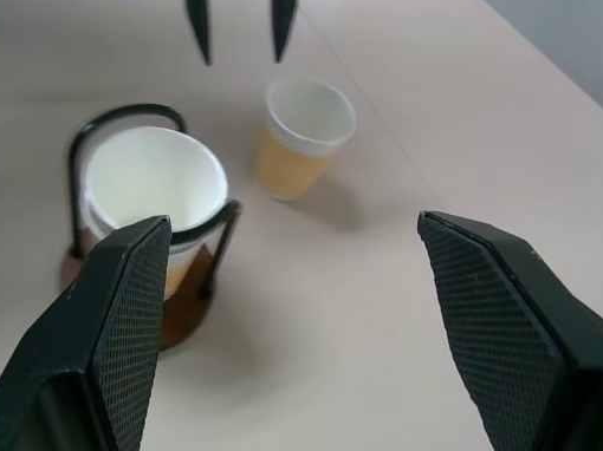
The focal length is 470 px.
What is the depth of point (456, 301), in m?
0.087
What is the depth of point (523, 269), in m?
0.072
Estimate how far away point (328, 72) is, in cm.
53.5
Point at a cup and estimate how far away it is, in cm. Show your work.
Location: (310, 115)
Endpoints: (296, 197), (316, 82)
Apparent size = √((316 − 296)² + (197 − 82)²) = 117 px
True size ≈ 9.8 cm
Distance from the camera = focal length × true size ÷ apparent size = 470 × 9.8 ÷ 117 = 39.4 cm
